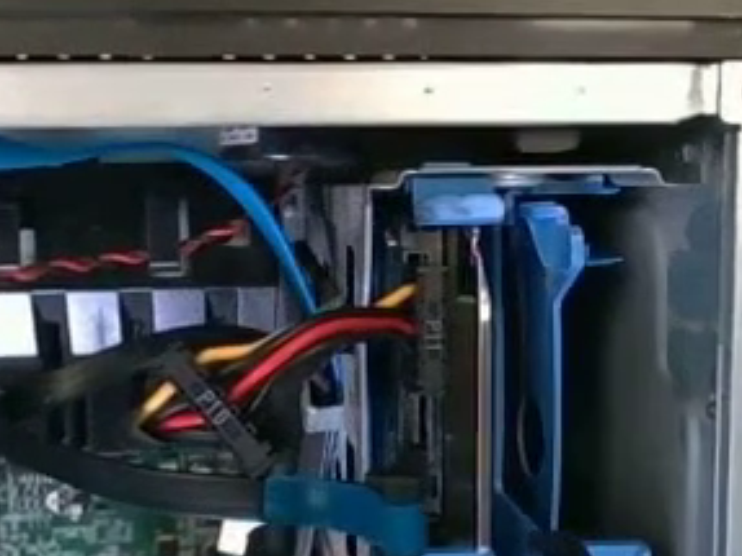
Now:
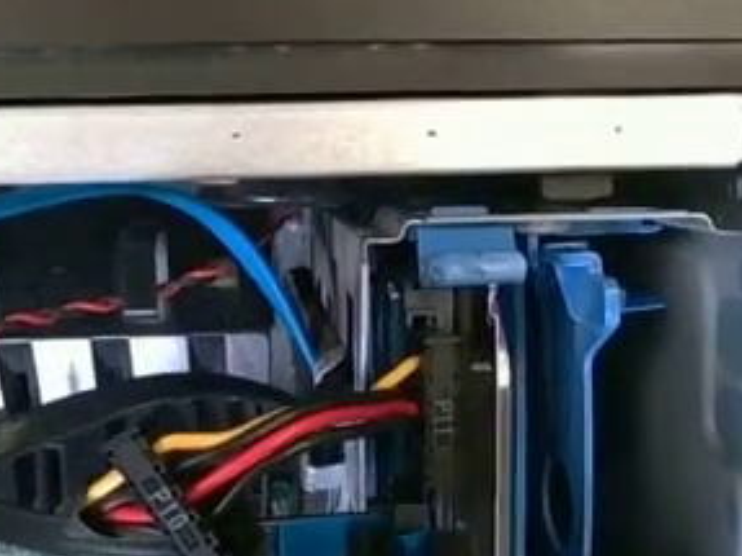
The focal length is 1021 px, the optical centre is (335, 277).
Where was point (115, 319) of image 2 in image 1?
[142, 271]
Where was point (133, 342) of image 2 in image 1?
[155, 295]
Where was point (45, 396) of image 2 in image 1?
[75, 347]
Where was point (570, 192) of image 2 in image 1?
[541, 146]
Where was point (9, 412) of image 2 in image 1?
[43, 360]
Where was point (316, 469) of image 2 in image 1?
[318, 409]
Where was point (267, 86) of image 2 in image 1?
[291, 49]
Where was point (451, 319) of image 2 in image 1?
[440, 254]
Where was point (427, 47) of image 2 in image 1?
[423, 20]
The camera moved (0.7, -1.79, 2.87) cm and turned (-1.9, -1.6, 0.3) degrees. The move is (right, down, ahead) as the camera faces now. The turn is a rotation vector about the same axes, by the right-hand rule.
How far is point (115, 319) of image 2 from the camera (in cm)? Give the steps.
Match in image 1: (142, 271)
Lens distortion: small
Corrected for the turn = (142, 271) rotated by (1.9, 1.6, -0.3) degrees = (171, 238)
Parallax in y = 238 - 319 = -81 px
Pixels from centre = 238 - 277 = -39 px
Depth = (focal length * move down - pixels from centre * move ahead) / parallax = (1021 * (-1.79) - (-39) * 2.87) / (-81) = (-1827.59 - (-111.93)) / (-81) = -1715.66 / (-81) = 21.2 cm
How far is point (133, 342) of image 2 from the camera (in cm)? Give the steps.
Match in image 1: (155, 295)
Lens distortion: small
Corrected for the turn = (155, 295) rotated by (1.9, 1.6, -0.3) degrees = (184, 262)
Parallax in y = 262 - 342 = -80 px
Pixels from centre = 262 - 277 = -15 px
Depth = (focal length * move down - pixels from centre * move ahead) / parallax = (1021 * (-1.79) - (-15) * 2.87) / (-80) = (-1827.59 - (-43.05)) / (-80) = -1784.54 / (-80) = 22.3 cm
